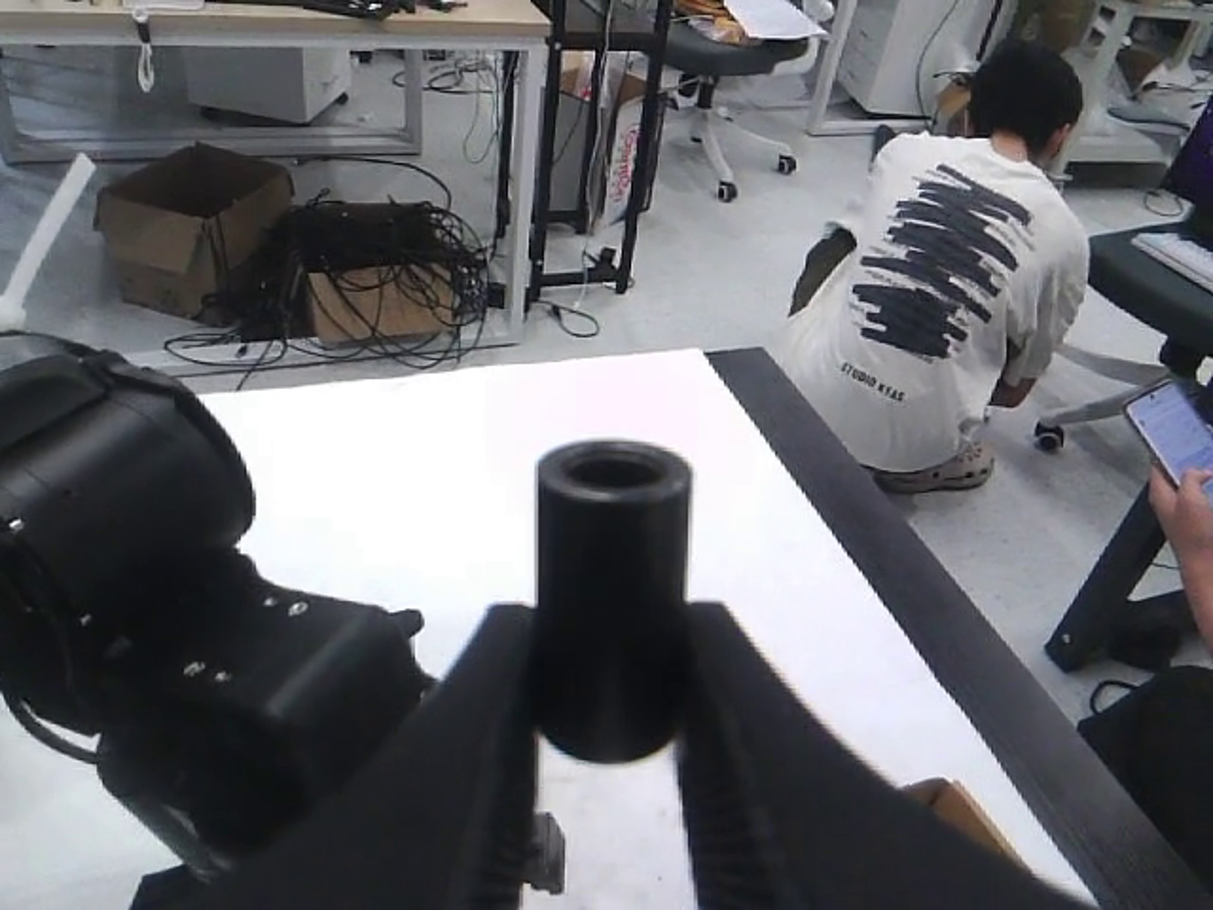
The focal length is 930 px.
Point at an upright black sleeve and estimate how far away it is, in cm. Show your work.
Position in the image: (611, 598)
Endpoints: (604, 763), (616, 441)
Size in the image = sqrt((616 - 604)^2 + (763 - 441)^2) = 322 px
Actual size: about 3.8 cm
Depth = focal length * actual size / size in the image = 930 * 3.8 / 322 = 11.0 cm
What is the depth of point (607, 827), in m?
0.536
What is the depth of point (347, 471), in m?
0.742
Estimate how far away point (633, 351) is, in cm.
220.1
